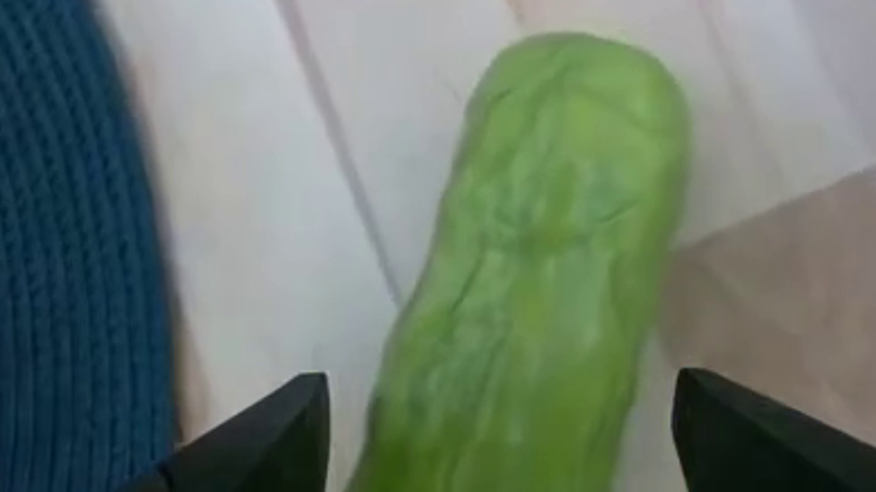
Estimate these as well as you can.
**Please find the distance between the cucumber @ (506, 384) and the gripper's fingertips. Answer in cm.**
0.9 cm

